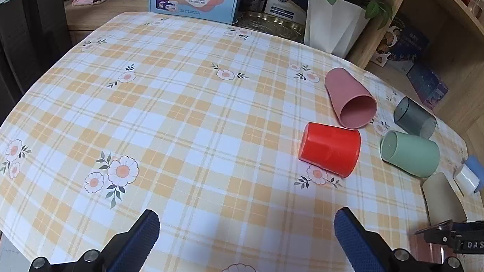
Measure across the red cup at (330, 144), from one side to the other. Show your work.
True span ~ 5.5 cm
Edge pixels: (324, 169), (335, 126)
Apparent span = sqrt((335 - 324)**2 + (169 - 126)**2) = 44 px
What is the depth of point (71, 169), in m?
0.201
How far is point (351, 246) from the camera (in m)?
0.087
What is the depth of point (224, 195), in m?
0.233
